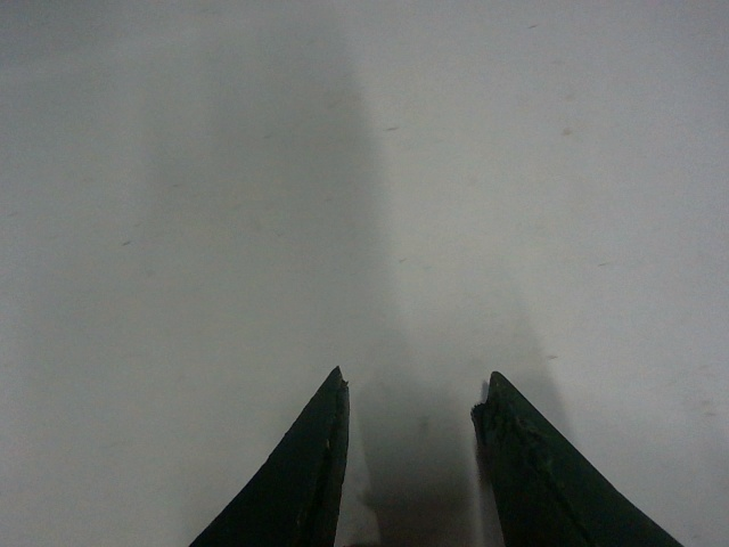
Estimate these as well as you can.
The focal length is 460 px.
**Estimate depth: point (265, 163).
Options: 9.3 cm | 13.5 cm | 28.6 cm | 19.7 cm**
13.5 cm

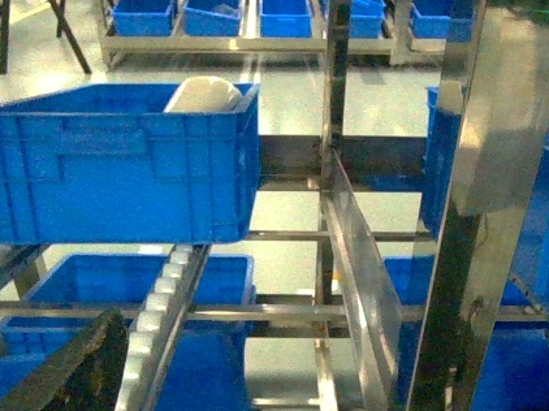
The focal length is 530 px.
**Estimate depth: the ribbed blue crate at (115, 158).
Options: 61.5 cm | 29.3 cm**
61.5 cm

